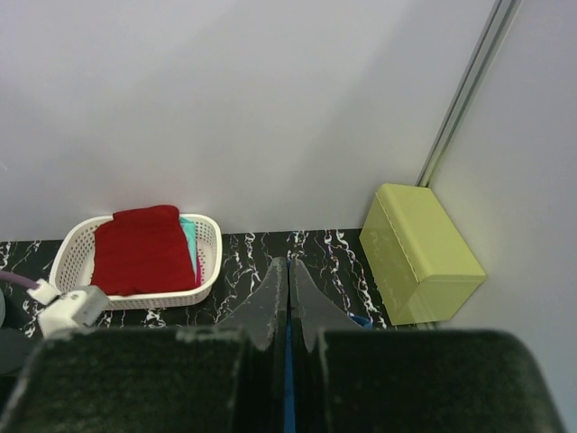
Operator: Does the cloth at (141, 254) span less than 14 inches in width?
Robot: Yes.
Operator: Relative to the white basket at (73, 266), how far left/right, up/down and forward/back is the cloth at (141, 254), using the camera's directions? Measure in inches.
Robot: right: 5.6; up: 1.0; forward: 1.3
